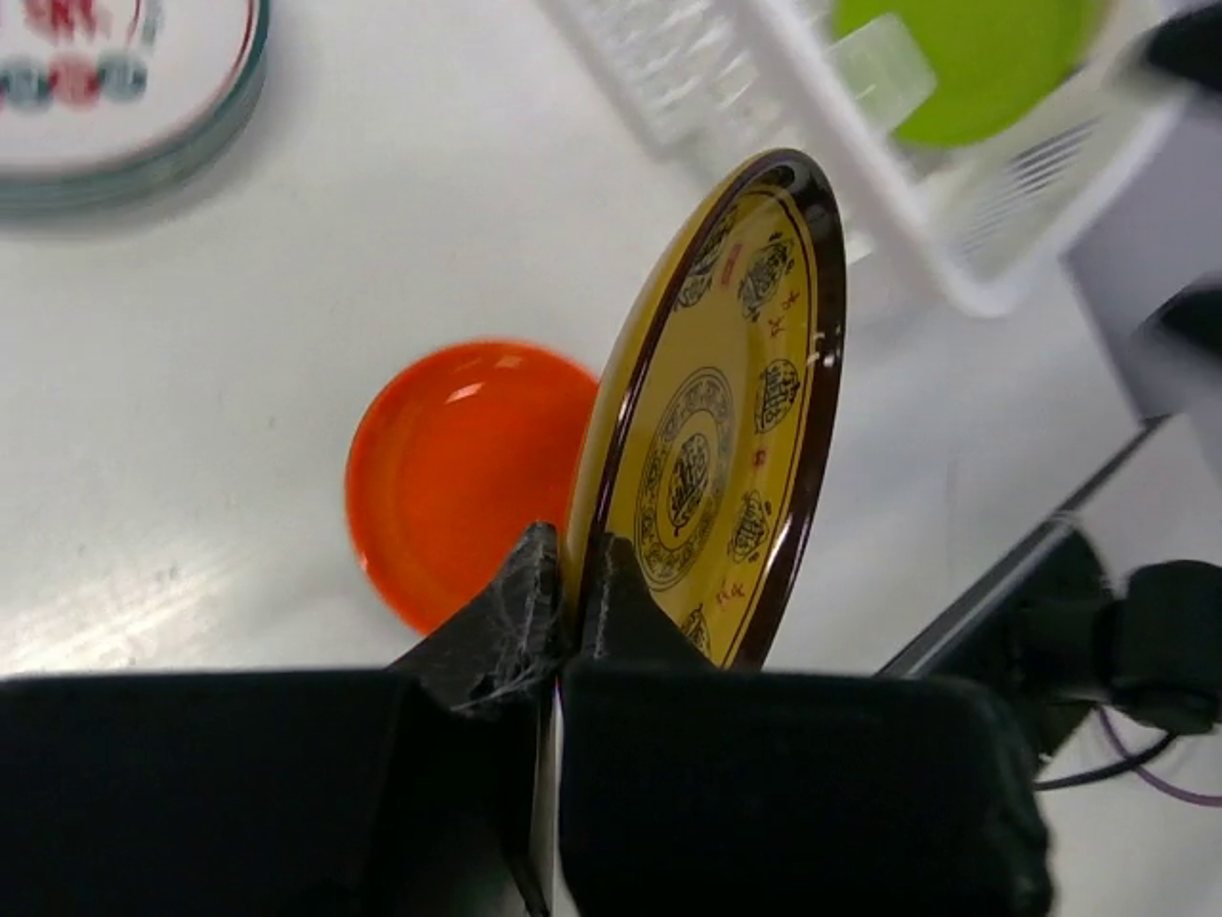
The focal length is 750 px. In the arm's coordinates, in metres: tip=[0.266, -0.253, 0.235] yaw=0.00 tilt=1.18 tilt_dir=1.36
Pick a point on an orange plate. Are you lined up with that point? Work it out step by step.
Orange plate: at (468, 444)
Going straight down, the gripper lands at: (395, 605)
Gap right in the picture ≈ 0.031 m
Gap up in the picture ≈ 0.077 m
Picture right, in the arm's axes = (cos(yaw), sin(yaw)) = (cos(0.00), sin(0.00)) = (1.000, 0.000)
Picture up, in the arm's axes = (-sin(yaw), cos(yaw)) = (0.000, 1.000)
Move = gap right × picture right + gap up × picture up = 0.031 × (1.000, 0.000) + 0.077 × (0.000, 1.000) = (0.031, 0.077) m
New position = tip + move = (0.266, -0.253) + (0.031, 0.077) = (0.297, -0.176) m
Distance to move = √(0.031² + 0.077²) = 0.083 m
Lined up (within 0.02 m)? 0.083 ≥ 0.02, so no
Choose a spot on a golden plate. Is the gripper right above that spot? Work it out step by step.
Golden plate: at (707, 447)
Going straight down, the gripper lands at: (395, 605)
Gap right in the picture ≈ 0.047 m
Gap up in the picture ≈ 0.033 m
Picture right, in the arm's axes = (cos(yaw), sin(yaw)) = (cos(0.00), sin(0.00)) = (1.000, 0.000)
Picture up, in the arm's axes = (-sin(yaw), cos(yaw)) = (0.000, 1.000)
Move = gap right × picture right + gap up × picture up = 0.047 × (1.000, 0.000) + 0.033 × (0.000, 1.000) = (0.047, 0.033) m
New position = tip + move = (0.266, -0.253) + (0.047, 0.033) = (0.313, -0.220) m
Distance to move = √(0.047² + 0.033²) = 0.057 m
Lined up (within 0.02 m)? 0.057 ≥ 0.02, so no
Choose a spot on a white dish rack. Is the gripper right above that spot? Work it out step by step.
White dish rack: at (718, 81)
Going straight down, the gripper lands at: (395, 605)
Gap right in the picture ≈ 0.162 m
Gap up in the picture ≈ 0.313 m
Picture right, in the arm's axes = (cos(yaw), sin(yaw)) = (cos(0.00), sin(0.00)) = (1.000, 0.000)
Picture up, in the arm's axes = (-sin(yaw), cos(yaw)) = (0.000, 1.000)
Move = gap right × picture right + gap up × picture up = 0.162 × (1.000, 0.000) + 0.313 × (0.000, 1.000) = (0.162, 0.313) m
New position = tip + move = (0.266, -0.253) + (0.162, 0.313) = (0.428, 0.060) m
Distance to move = √(0.162² + 0.313²) = 0.352 m
Lined up (within 0.02 m)? 0.352 ≥ 0.02, so no
